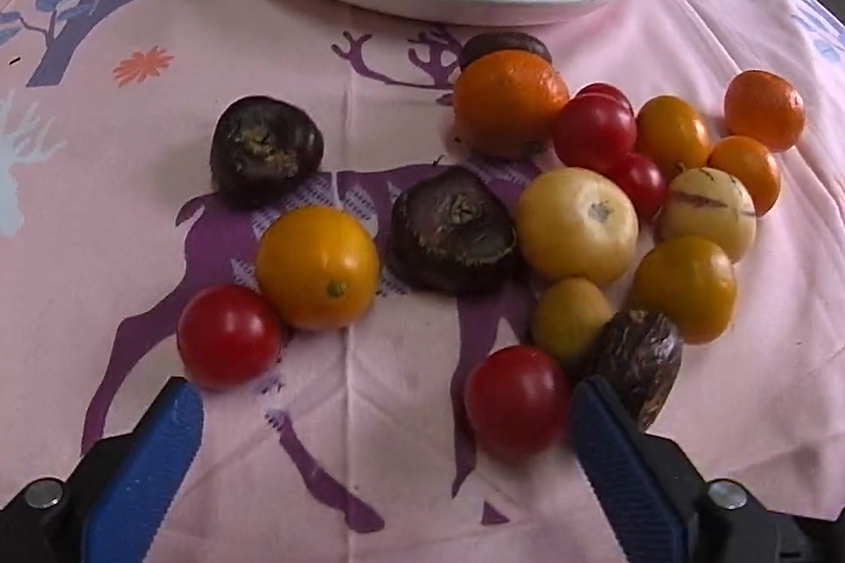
Question: To set a cup at the far right of the pair in the image, next to which object should it go, the orange fruit at (x=506, y=100) or the red tomato at (x=228, y=325)?
Answer: the orange fruit

Question: An arrow drawn on the photo from the red tomato at (x=228, y=325) to the orange fruit at (x=506, y=100) points which way horizontally, left or right?
Answer: right

